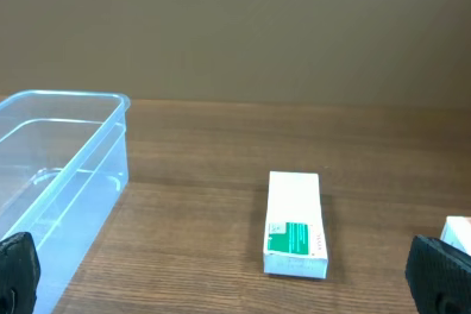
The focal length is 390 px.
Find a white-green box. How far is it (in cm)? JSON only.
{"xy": [296, 257], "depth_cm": 30.7}
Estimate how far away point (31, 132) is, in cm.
42.7
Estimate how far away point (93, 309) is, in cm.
29.0
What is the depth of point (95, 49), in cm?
61.8
